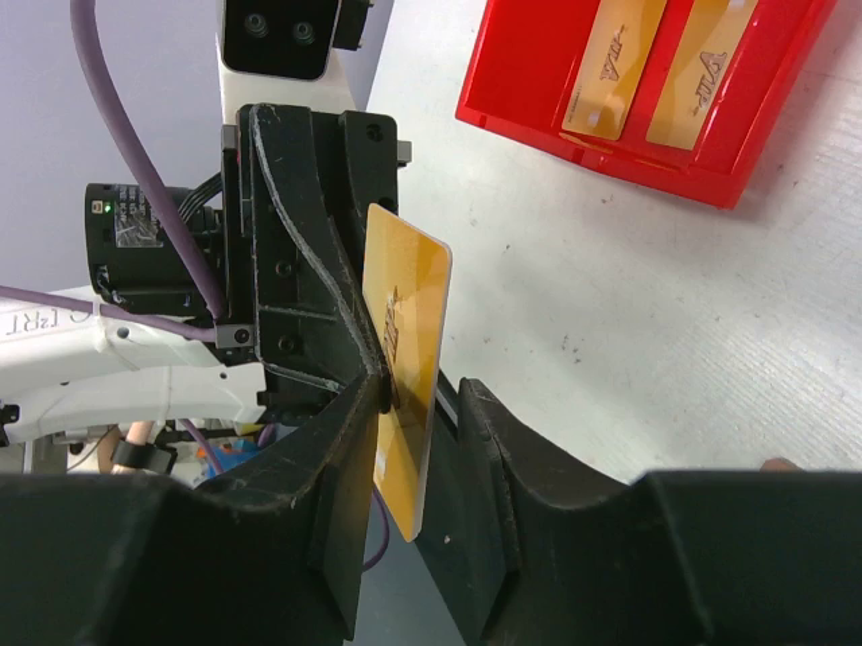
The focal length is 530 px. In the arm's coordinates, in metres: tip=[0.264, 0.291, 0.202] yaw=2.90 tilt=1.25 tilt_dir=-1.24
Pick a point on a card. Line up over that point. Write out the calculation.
Card: pixel (408, 265)
Spot straight below the gripper: (417, 387)
Error right in the image ≈ 0.012 m
Error up in the image ≈ 0.033 m
Image right, in the arm's axes = (cos(yaw), sin(yaw)) = (cos(2.90), sin(2.90)) = (-0.971, 0.239)
Image up, in the arm's axes = (-sin(yaw), cos(yaw)) = (-0.239, -0.971)
Move = error right · image right + error up · image up = 0.012 · (-0.971, 0.239) + 0.033 · (-0.239, -0.971) = (-0.020, -0.029) m
New position = tip + move = (0.264, 0.291) + (-0.020, -0.029) = (0.244, 0.262) m
Length of the move = √((-0.020)² + (-0.029)²) = 0.035 m
Lined up already (within 0.02 m)? 0.035 ≥ 0.02, so no
